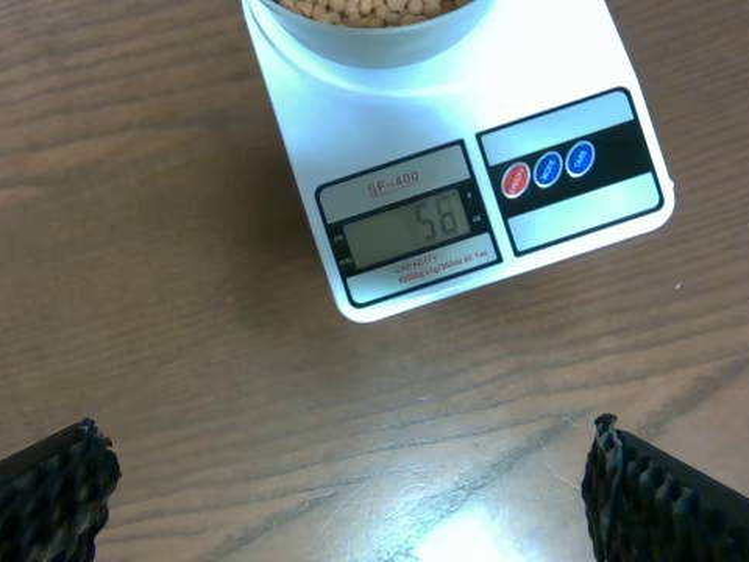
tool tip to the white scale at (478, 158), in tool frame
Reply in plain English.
5.4 cm to the right, 2.5 cm up and 14.7 cm forward in the hand's frame.
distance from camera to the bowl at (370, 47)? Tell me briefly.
Approximately 18.5 cm.
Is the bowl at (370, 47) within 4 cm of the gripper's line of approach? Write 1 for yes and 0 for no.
0
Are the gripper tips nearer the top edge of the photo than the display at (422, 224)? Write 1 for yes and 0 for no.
0.
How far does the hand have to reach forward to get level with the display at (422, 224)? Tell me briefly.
13.5 cm along the approach axis.
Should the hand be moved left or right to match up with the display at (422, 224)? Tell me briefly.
The display at (422, 224)? right.
